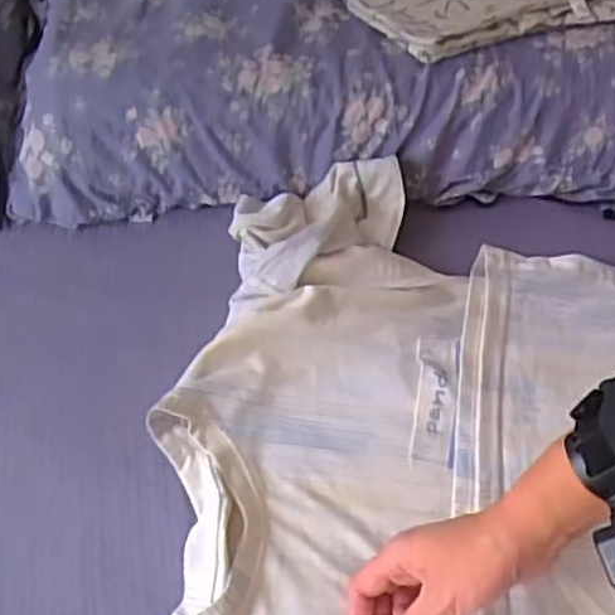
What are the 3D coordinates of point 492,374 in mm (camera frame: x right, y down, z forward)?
(144, 52, 627)

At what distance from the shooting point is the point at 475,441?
59.8cm

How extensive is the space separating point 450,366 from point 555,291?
113mm

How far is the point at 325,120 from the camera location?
0.66 metres

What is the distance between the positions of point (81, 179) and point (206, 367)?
0.642 ft

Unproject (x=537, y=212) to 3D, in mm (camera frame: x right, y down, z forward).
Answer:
(210, -87, 727)

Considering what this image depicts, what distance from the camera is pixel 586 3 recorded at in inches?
28.13

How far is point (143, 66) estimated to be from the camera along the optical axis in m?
0.66

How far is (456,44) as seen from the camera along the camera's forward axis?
0.67m

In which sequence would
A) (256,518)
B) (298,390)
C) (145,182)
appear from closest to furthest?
(256,518)
(298,390)
(145,182)

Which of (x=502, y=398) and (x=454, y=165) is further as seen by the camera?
(x=454, y=165)

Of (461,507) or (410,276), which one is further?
(410,276)

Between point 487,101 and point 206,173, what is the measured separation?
24.7 cm

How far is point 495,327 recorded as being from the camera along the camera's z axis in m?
0.65

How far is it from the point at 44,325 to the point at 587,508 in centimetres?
42.3

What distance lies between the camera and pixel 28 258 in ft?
2.20

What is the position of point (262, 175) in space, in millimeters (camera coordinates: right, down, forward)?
(-38, -112, 687)

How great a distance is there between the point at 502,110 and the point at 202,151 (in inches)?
10.18

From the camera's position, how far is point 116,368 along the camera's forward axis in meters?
0.63

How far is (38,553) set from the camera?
54.6cm

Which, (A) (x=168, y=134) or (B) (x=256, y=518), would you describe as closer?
(B) (x=256, y=518)

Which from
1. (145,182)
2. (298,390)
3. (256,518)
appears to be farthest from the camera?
(145,182)

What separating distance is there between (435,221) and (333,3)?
219 mm
